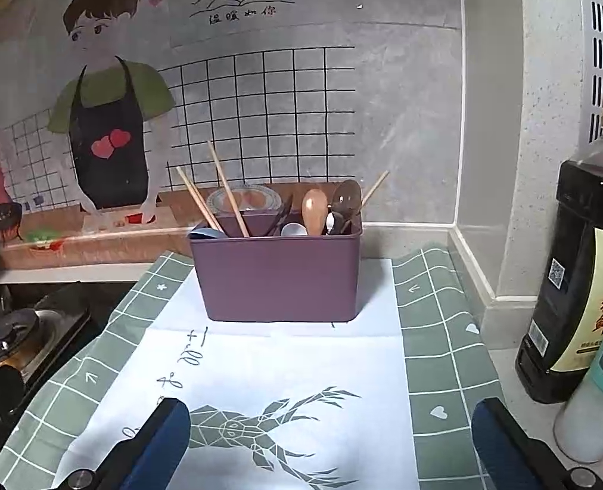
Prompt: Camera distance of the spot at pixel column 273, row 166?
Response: It's about 0.514 m away.

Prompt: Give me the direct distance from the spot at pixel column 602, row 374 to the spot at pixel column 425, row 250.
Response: Approximately 0.330 m.

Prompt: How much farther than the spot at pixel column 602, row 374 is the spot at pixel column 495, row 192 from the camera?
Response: Around 0.160 m, I think.

